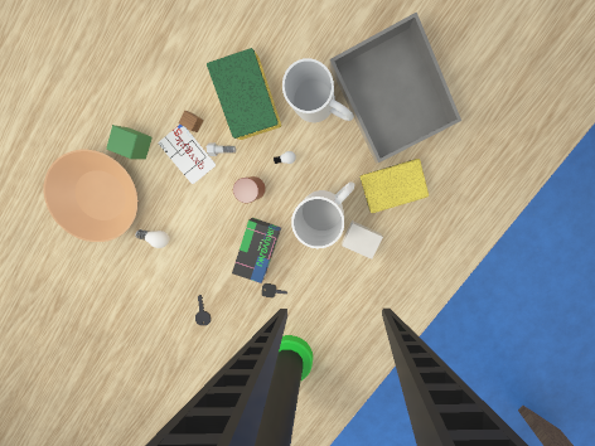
**What's the distance from my viewpoint to the mug at (320, 218)? A rough figure will do.**
20 inches

**What's the camera's distance to the block at (362, 240)? A rough figure will do.**
19 inches

**From the camera's viewpoint, is the point at (519, 237) closer in than the cylinder at (248, 189)? Reply YES or NO.**
NO

